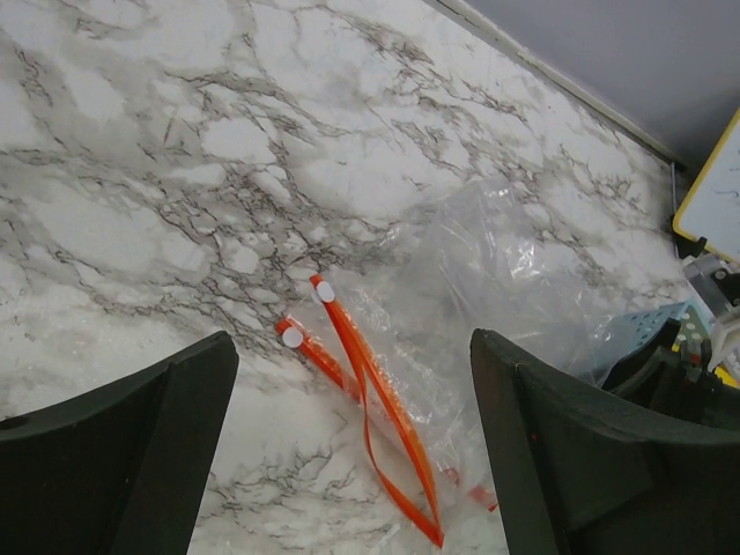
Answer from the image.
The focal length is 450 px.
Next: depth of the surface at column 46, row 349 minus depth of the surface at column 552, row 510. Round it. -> Roughly 0.19 meters
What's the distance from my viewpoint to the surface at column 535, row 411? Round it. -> Roughly 0.09 meters
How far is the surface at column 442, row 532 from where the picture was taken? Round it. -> Roughly 0.39 meters
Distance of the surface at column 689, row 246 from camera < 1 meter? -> Yes
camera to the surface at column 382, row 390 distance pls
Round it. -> Roughly 0.39 meters
